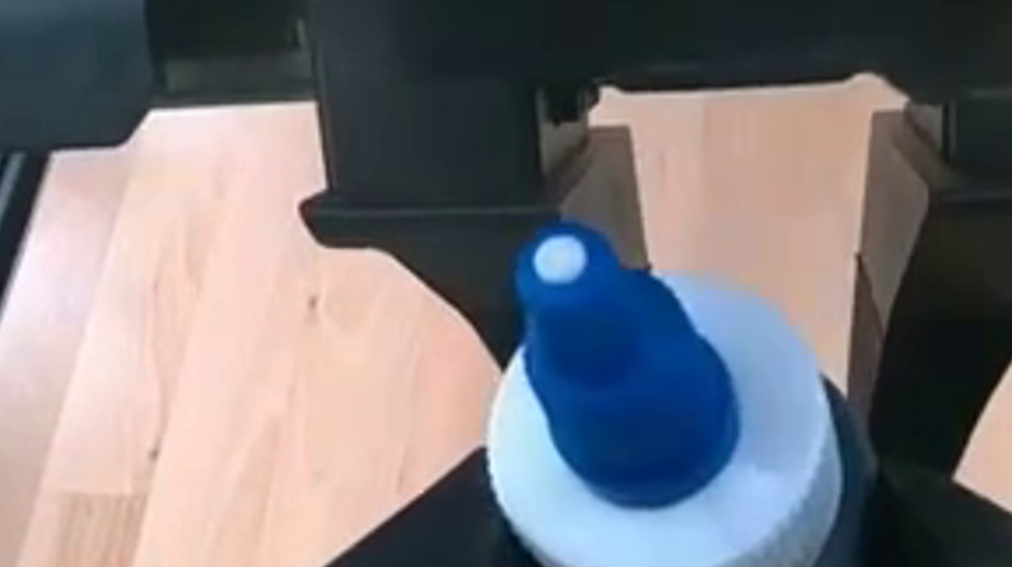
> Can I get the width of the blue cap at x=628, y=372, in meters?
0.012 meters
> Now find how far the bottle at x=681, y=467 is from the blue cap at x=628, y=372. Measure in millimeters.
10 millimeters
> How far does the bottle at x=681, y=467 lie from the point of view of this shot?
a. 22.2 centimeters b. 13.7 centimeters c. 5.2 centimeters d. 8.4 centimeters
d. 8.4 centimeters
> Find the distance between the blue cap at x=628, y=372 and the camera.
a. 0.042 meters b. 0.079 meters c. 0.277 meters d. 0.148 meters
b. 0.079 meters
